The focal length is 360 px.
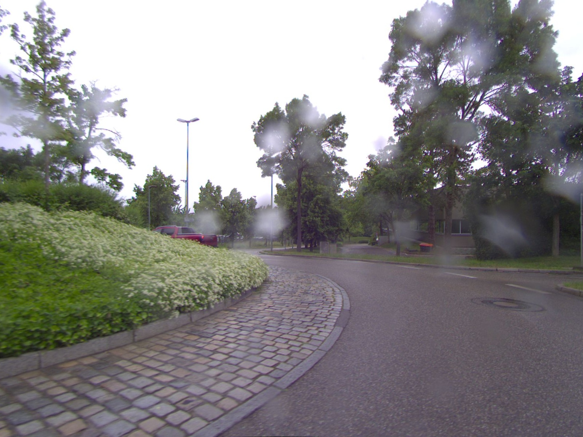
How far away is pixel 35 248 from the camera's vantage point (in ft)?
17.6

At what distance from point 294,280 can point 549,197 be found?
1906 centimetres

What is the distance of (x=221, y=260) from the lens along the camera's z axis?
6760mm

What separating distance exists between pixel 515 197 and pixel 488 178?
1891 mm

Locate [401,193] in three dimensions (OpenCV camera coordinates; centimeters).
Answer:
(810, -175, 2668)

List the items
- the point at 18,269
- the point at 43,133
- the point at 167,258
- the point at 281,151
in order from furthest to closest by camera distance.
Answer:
the point at 281,151 > the point at 43,133 > the point at 167,258 > the point at 18,269

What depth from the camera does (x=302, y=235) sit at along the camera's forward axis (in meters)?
33.5

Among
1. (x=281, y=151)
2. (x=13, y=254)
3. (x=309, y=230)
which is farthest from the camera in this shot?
(x=309, y=230)

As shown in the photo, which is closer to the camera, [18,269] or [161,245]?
[18,269]

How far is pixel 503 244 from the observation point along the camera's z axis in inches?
923

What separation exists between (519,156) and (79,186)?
82.2 ft

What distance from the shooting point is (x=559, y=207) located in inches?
808

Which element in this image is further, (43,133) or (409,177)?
(409,177)

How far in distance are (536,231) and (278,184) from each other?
1055 inches

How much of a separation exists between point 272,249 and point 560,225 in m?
18.0

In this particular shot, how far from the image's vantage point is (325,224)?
107ft

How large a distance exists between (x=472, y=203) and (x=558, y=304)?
1838 cm

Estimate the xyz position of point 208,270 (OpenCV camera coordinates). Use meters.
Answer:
(-1.41, 0.84, 6.05)

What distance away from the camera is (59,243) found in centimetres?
584

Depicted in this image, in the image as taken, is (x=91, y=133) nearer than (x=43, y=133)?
No

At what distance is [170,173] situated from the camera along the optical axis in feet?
127

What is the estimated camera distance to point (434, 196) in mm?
35870

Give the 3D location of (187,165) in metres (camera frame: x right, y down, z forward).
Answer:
(-8.63, -4.23, 29.42)
